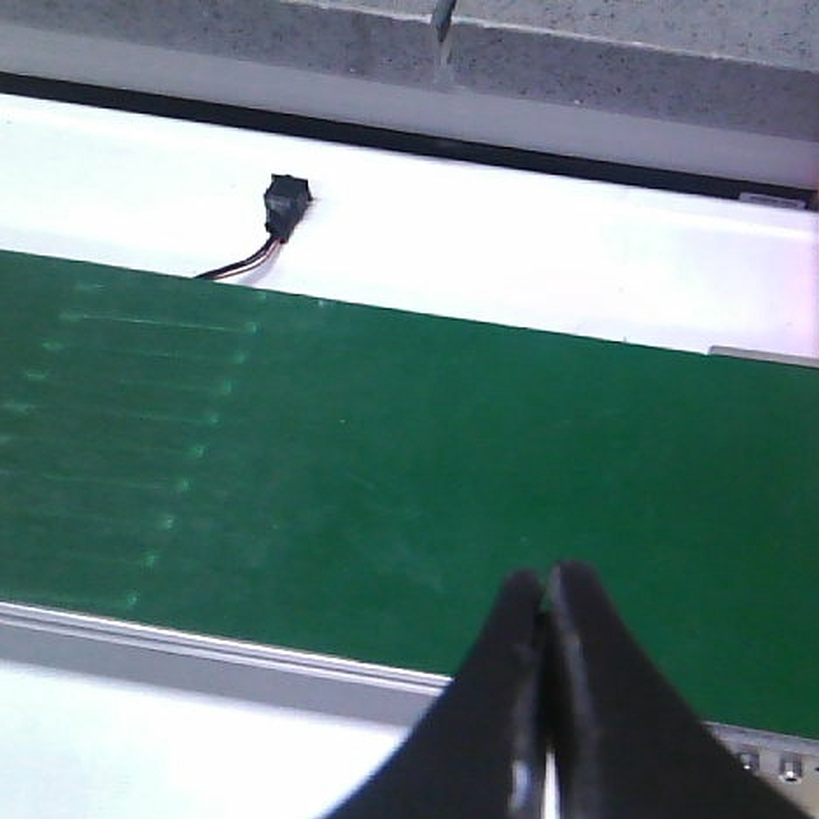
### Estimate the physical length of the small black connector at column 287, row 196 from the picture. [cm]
3.9 cm

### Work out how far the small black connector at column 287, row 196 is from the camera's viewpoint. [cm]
48.1 cm

